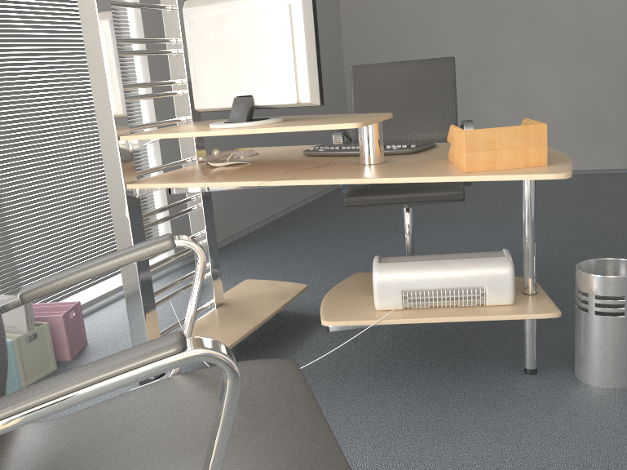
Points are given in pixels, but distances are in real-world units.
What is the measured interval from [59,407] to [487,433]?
1.58m

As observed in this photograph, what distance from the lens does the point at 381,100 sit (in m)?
3.39

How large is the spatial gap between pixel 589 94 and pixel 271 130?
4.64m

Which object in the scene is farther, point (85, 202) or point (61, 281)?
point (85, 202)

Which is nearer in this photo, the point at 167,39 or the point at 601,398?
the point at 601,398

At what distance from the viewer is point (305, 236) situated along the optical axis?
4738 millimetres

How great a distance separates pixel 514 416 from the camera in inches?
83.9

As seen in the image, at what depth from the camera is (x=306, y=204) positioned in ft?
19.3

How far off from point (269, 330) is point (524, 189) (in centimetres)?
127

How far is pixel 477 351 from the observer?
2633 millimetres

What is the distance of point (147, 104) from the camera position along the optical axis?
403cm

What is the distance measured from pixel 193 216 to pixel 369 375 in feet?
3.15

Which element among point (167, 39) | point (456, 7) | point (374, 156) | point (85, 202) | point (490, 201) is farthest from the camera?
point (456, 7)

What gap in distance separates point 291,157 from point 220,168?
333 millimetres

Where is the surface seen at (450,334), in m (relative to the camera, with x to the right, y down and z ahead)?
(0.54, 0.39, 2.81)

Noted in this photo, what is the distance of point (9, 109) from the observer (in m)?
3.15

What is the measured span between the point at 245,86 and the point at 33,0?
1.50 metres

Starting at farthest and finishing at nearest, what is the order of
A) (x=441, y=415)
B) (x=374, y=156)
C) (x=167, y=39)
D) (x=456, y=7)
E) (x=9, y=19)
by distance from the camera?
(x=456, y=7), (x=9, y=19), (x=167, y=39), (x=374, y=156), (x=441, y=415)

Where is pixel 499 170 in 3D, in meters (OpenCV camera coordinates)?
(0.51, -0.18, 2.01)

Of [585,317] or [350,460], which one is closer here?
[350,460]

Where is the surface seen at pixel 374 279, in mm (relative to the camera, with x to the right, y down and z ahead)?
(192, 140, 2263)

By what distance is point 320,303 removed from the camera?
333 centimetres

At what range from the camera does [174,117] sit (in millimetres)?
4199
